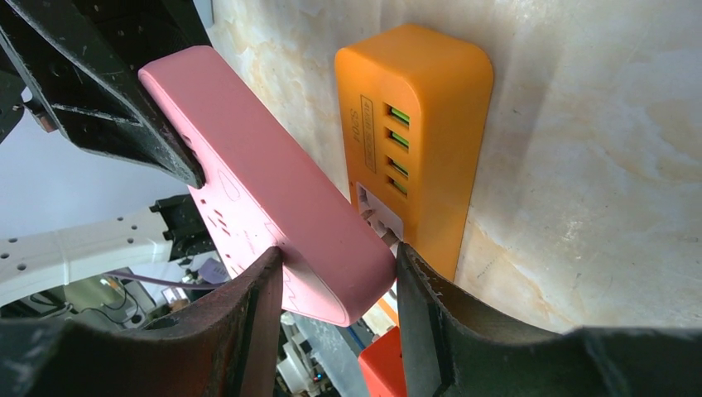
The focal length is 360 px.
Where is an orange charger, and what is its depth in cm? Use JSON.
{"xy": [413, 74], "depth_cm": 10.6}
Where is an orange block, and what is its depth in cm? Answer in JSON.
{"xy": [381, 356], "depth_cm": 21.2}
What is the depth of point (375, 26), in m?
0.15
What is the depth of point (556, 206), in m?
0.12
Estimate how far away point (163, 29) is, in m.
0.17
